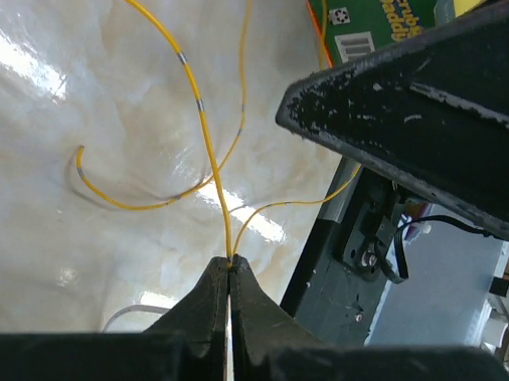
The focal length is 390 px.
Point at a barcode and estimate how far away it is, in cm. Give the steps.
Pixel: (355, 47)
Endpoints: (338, 49), (372, 38)
Span in the image = √((372 - 338)² + (49 - 38)²) = 36 px
True span ≈ 2.0 cm
Distance from the camera = focal length · true span / span in the image = 390 · 2.0 / 36 = 21.7 cm
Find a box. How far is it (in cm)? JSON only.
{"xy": [384, 15], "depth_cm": 20.3}
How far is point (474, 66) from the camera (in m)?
0.093
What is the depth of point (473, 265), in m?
0.550
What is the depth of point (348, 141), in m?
0.109
